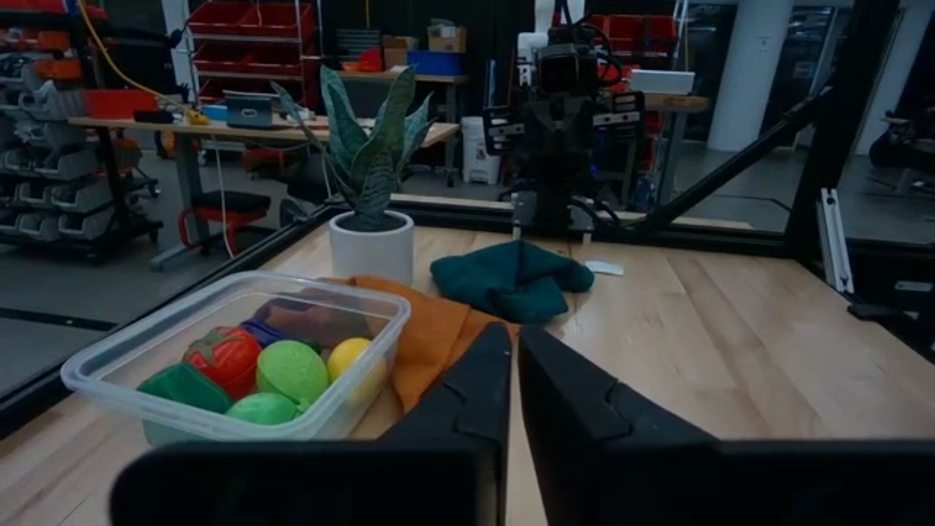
how much further forward from the fingertips to the red tomato
Give it in inches.
Something like 8 inches.

Report the horizontal and vertical correction that brings the gripper in line with the red tomato. Give it in inches.
7 inches left and 5 inches down.

whats the distance gripper tips -> the dark green cloth @ column 512, row 278
Give it in inches.
15 inches in a straight line.

